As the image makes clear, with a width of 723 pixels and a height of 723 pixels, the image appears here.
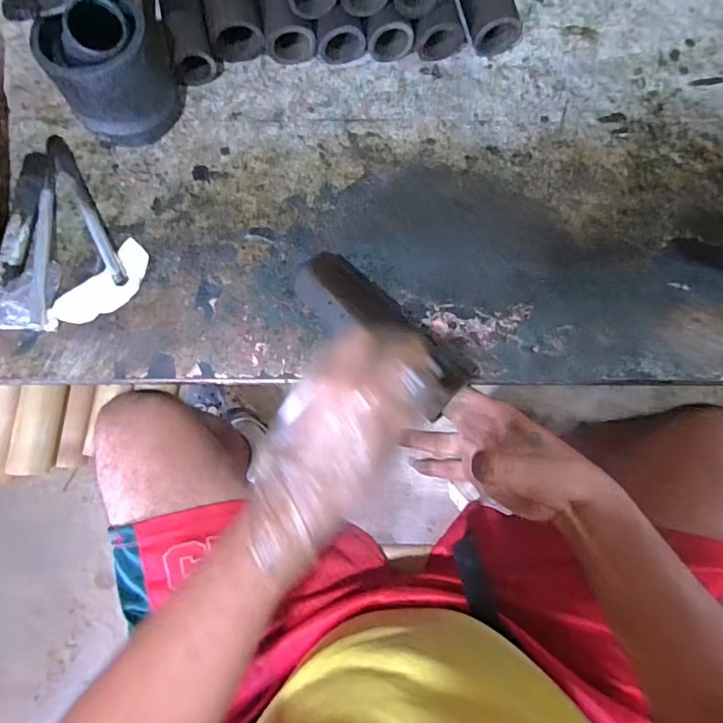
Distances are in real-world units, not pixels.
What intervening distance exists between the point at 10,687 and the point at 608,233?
1.195 m

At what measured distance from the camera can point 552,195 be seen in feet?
1.620

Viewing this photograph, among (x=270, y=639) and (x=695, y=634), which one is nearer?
(x=695, y=634)

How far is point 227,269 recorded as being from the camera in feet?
1.504

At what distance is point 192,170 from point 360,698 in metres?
0.487

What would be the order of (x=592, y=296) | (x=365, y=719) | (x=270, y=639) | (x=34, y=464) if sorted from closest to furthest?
(x=365, y=719)
(x=270, y=639)
(x=592, y=296)
(x=34, y=464)

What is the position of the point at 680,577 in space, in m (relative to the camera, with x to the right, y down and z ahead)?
(0.210, 0.141, 0.329)

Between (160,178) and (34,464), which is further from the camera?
(34,464)

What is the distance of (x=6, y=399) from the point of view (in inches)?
32.06

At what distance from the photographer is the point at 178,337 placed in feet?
1.459

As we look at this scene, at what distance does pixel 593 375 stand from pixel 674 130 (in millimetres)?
298

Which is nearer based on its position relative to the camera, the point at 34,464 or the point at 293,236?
the point at 293,236

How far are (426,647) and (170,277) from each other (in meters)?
0.390

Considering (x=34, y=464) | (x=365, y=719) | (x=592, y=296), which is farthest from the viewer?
(x=34, y=464)

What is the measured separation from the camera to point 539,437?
13.78 inches

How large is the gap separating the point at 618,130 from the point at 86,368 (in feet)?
2.017

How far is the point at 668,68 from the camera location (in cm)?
52.3

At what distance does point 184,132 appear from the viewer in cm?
48.2

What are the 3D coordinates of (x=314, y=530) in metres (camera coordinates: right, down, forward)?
(-0.032, 0.111, 0.317)

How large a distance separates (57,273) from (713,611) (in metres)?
0.594

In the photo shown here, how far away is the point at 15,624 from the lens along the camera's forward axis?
0.882 m

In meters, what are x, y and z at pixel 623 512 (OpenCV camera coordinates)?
(0.182, 0.103, 0.342)

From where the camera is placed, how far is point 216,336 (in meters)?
0.447
